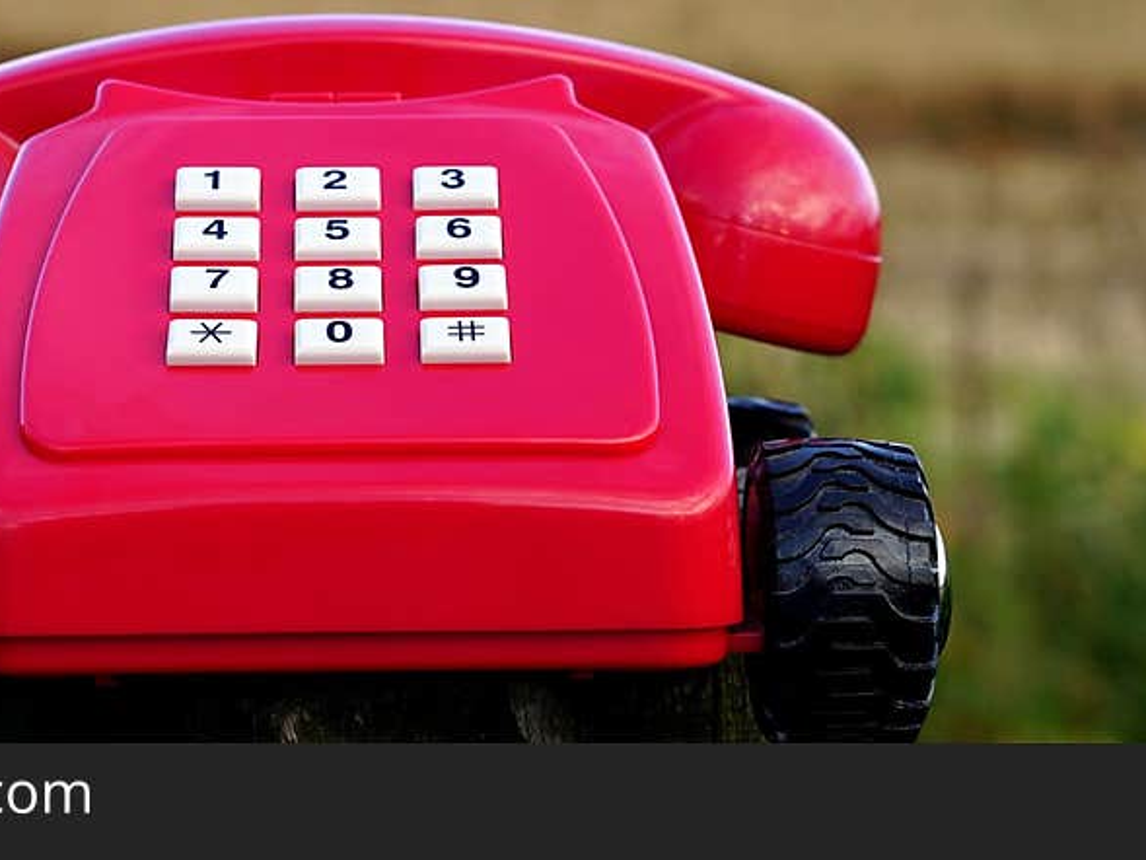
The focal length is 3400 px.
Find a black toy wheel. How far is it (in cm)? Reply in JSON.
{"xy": [843, 592], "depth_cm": 55.7}
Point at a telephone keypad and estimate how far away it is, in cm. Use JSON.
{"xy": [339, 267], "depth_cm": 58.0}
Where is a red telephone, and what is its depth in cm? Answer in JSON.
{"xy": [318, 368], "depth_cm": 56.1}
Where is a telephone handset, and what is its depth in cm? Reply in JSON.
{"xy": [405, 74], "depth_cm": 66.6}
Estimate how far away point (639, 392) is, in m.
0.557
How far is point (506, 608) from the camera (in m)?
0.546
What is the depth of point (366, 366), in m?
0.561
